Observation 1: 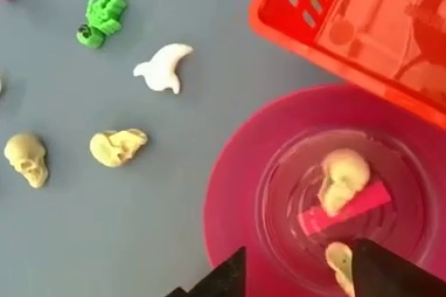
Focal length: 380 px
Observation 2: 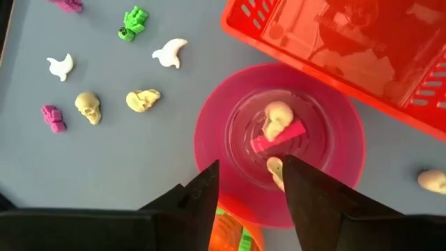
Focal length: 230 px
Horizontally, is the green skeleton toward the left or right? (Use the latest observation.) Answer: left
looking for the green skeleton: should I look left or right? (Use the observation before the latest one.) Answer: left
